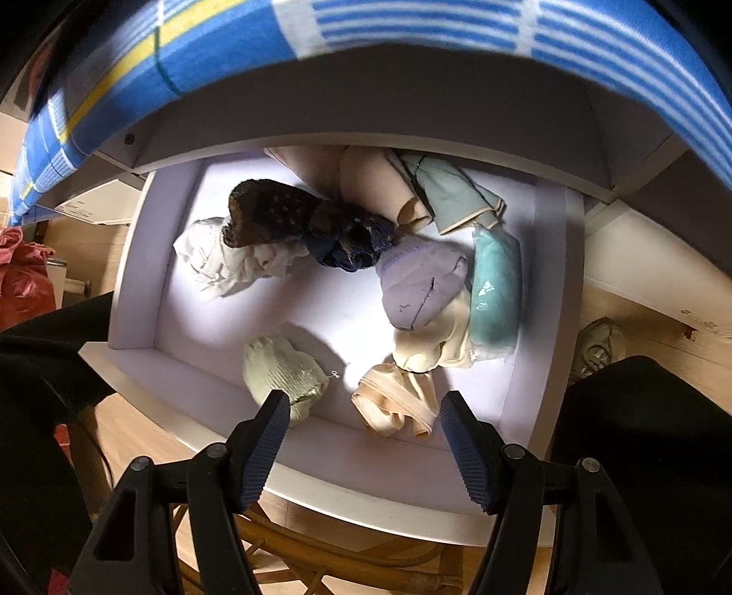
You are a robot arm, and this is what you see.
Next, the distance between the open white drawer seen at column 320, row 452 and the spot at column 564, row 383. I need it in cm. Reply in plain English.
The distance from the open white drawer seen at column 320, row 452 to the spot at column 564, row 383 is 18.1cm.
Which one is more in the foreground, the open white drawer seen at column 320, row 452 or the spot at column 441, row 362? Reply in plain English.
The open white drawer seen at column 320, row 452 and the spot at column 441, row 362 differ in depth, and the closer of them is the open white drawer seen at column 320, row 452.
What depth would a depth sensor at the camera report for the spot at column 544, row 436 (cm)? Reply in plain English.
The distance between the camera and the spot at column 544, row 436 comes out to 15.3cm.
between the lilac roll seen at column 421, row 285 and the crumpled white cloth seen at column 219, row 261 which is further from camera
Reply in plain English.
Of the two, the lilac roll seen at column 421, row 285 and the crumpled white cloth seen at column 219, row 261, the farther is the crumpled white cloth.
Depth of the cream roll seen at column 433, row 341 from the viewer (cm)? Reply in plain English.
The camera sees the cream roll seen at column 433, row 341 at a depth of 21.1cm.
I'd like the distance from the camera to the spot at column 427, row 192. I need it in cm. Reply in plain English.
The distance from the camera to the spot at column 427, row 192 is 22.1cm.
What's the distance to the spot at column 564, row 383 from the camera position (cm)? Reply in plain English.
The camera sees the spot at column 564, row 383 at a depth of 15.0cm.
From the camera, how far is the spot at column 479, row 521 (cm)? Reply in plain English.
The spot at column 479, row 521 has a depth from the camera of 12.9cm.
